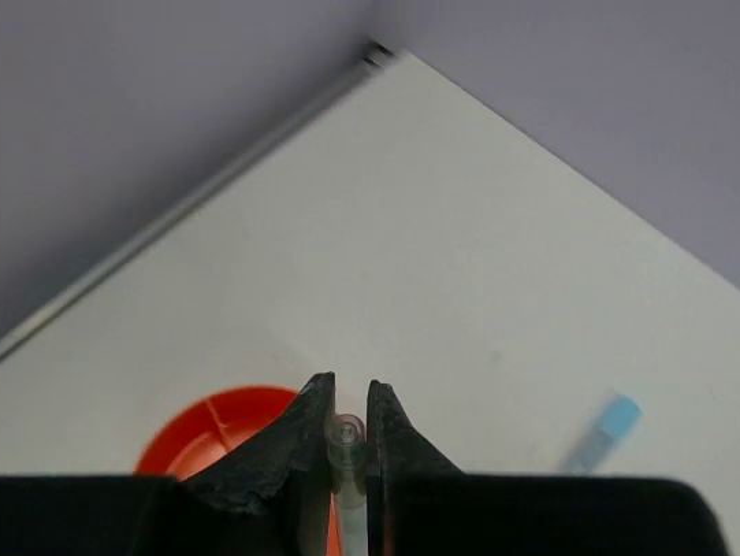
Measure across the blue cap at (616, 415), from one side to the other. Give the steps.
Physical span ~ 3.2 cm
Opposite edges: (606, 407), (633, 428)
Apparent span = sqrt((633 - 606)**2 + (428 - 407)**2) = 34 px
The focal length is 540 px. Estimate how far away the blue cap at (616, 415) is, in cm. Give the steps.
Depth = focal length * physical span / apparent span = 540 * 3.2 / 34 = 50.8 cm
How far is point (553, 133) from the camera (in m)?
0.589
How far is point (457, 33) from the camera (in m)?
0.575
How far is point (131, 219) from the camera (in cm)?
49.6
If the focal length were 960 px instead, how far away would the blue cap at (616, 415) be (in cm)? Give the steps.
Depth = focal length * physical span / apparent span = 960 * 3.2 / 34 = 90.4 cm
